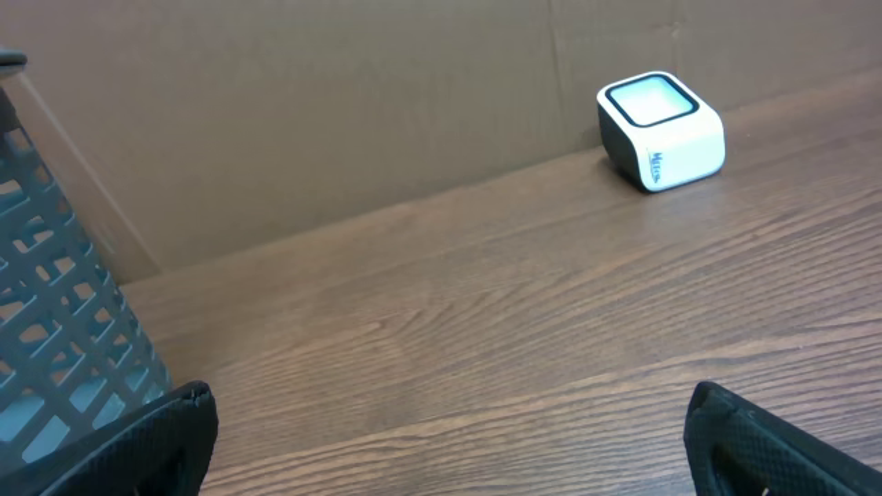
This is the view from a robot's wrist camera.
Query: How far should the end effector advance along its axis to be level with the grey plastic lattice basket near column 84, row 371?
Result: ~5.6 inches
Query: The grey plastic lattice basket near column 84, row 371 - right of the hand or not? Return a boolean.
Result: false
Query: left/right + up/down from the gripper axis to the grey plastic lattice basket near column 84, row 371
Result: left 8.7 inches, down 4.6 inches
